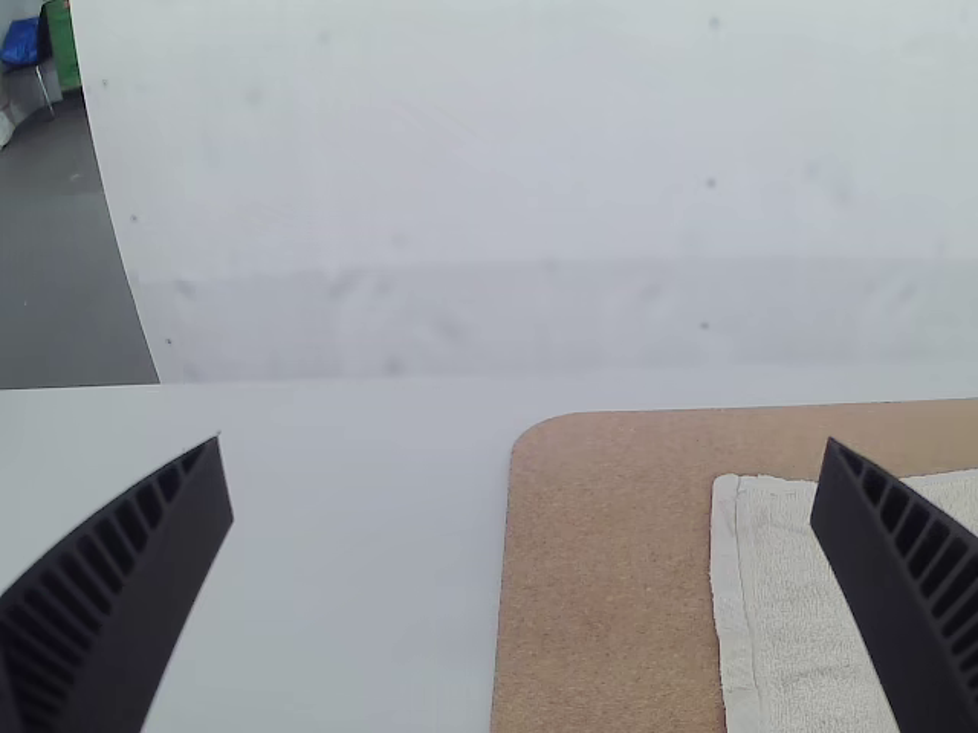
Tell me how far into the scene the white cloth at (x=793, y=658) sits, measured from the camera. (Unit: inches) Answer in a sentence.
The white cloth at (x=793, y=658) appears at a camera distance of 12.7 inches.
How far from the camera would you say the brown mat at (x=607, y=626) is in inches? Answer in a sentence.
In camera coordinates, the brown mat at (x=607, y=626) has a depth of 13.7 inches.
